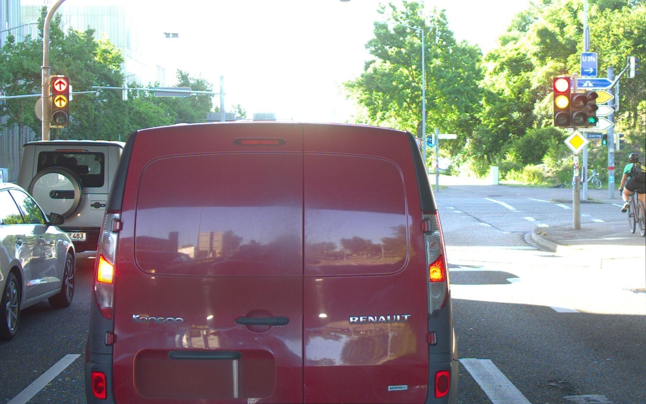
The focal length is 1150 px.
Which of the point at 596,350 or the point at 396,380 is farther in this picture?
the point at 596,350

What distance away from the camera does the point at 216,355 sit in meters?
5.12

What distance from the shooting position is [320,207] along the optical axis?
5.10 m

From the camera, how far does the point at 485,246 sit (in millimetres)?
22926

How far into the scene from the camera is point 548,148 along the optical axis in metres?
77.9

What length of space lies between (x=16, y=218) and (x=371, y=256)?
248 inches

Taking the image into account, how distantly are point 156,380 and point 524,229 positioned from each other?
965 inches

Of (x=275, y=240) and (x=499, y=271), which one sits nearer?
(x=275, y=240)

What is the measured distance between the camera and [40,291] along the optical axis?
11.0 metres

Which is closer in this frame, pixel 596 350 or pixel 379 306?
pixel 379 306

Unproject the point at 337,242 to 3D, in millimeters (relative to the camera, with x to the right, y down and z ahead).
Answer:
(73, 197, 5083)

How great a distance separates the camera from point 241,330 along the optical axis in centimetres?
506

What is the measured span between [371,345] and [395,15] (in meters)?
71.9

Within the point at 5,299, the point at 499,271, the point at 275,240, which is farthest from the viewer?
the point at 499,271

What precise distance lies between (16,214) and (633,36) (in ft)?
202

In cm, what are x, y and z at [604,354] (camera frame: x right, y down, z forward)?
(242, 133, 986)

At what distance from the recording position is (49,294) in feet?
37.7

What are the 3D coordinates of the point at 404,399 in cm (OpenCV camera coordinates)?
(37, 89, 513)

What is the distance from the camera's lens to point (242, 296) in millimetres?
5072

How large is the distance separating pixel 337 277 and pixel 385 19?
7081 cm

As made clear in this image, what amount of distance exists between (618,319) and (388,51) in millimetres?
62285

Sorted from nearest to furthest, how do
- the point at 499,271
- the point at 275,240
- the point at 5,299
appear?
the point at 275,240 → the point at 5,299 → the point at 499,271

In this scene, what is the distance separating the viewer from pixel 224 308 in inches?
200
